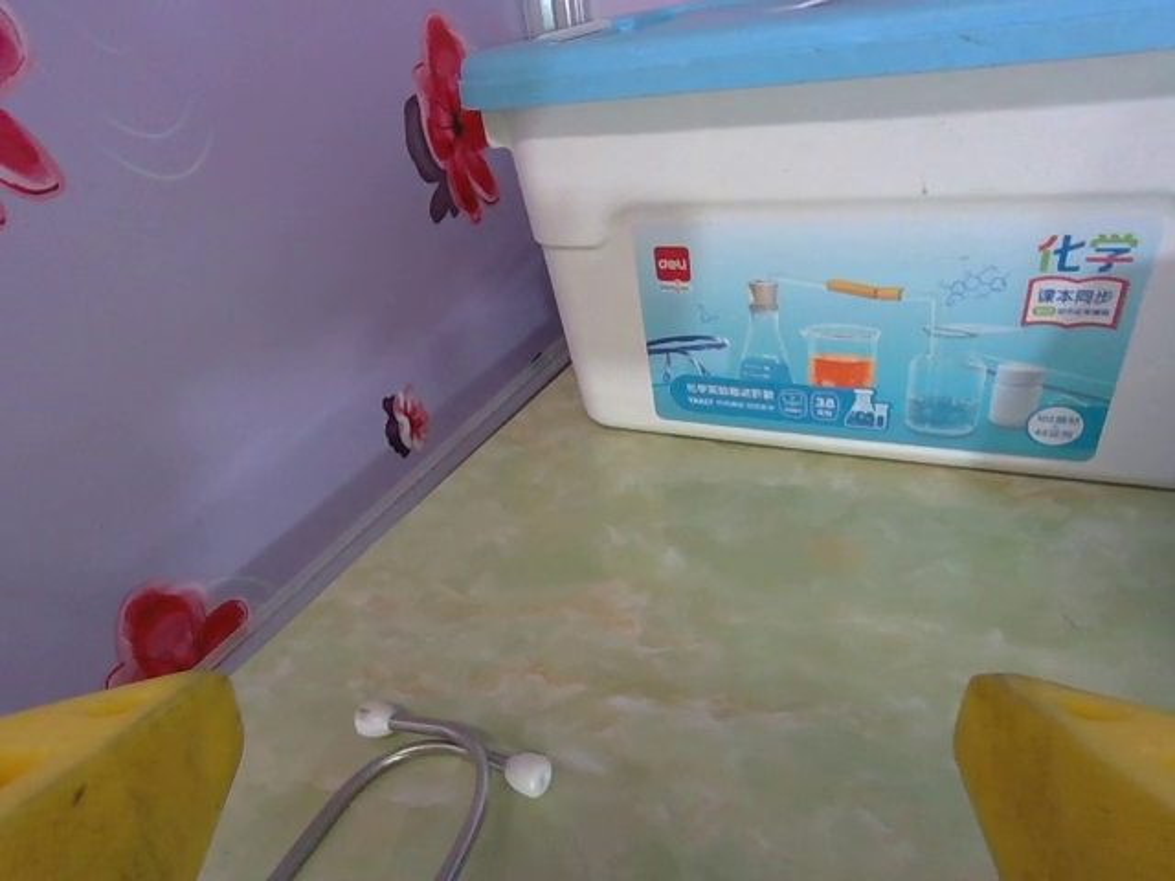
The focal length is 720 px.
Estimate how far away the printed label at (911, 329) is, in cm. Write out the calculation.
Real span ~ 18.0 cm
Edge pixels: (644, 322), (1127, 336)
Span in the image = sqrt((1127 - 644)**2 + (336 - 322)**2) = 483 px
Distance from the camera = focal length * real span / span in the image = 720 * 18.0 / 483 = 26.8 cm
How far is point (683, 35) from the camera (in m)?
0.241
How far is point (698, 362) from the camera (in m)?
0.327
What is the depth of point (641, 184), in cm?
28.6
